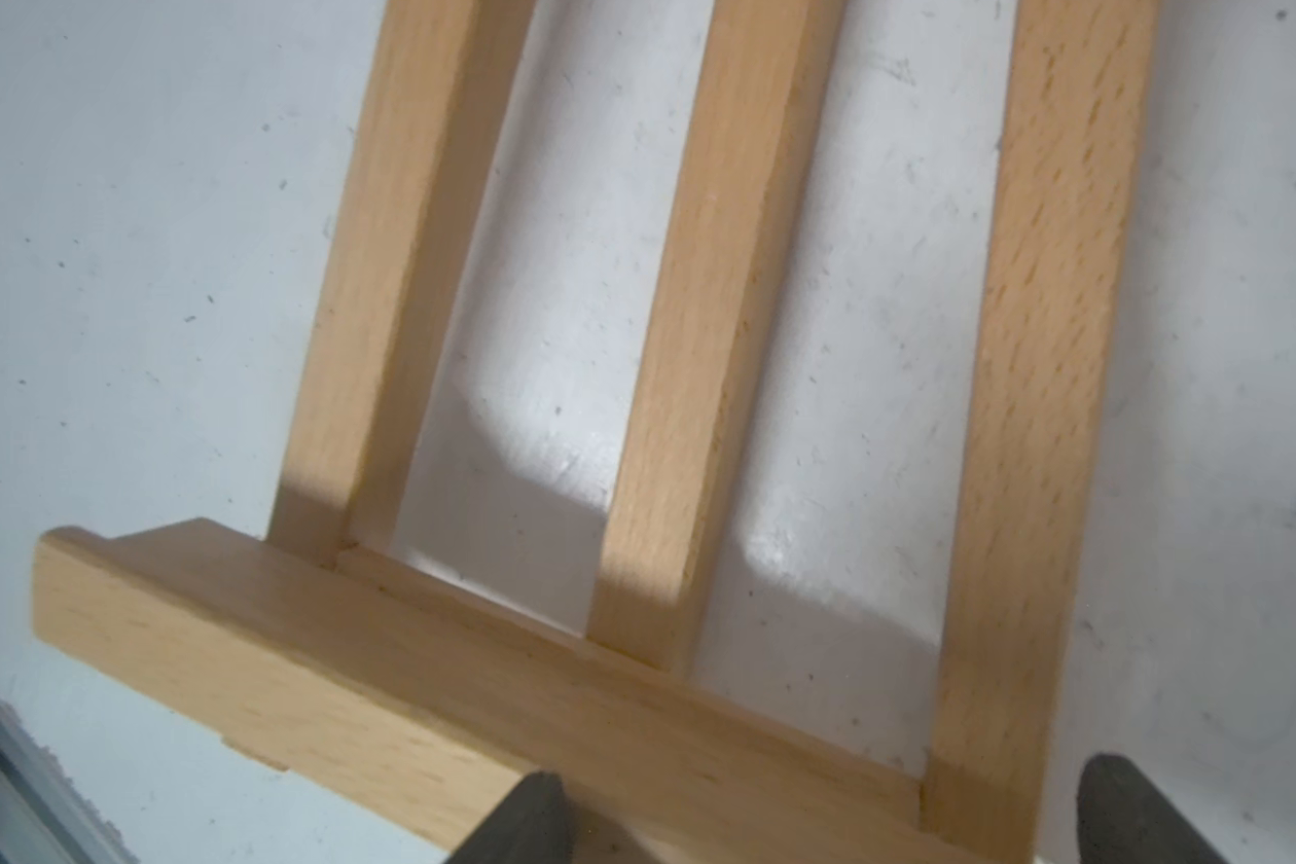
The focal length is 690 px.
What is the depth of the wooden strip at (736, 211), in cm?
12.1
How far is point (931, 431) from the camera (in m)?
0.12
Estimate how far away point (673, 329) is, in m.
0.12
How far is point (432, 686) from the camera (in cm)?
10.8
